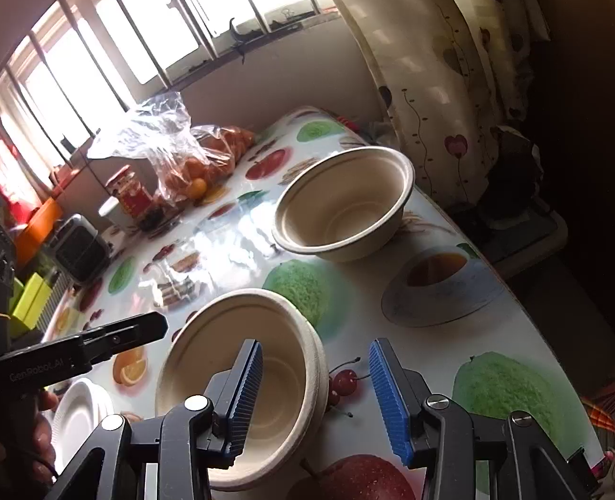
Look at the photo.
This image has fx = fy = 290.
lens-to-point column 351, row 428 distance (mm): 157
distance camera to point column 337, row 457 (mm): 146
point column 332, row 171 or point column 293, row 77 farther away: point column 293, row 77
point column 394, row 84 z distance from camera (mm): 433
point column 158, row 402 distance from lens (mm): 166
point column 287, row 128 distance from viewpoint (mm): 568
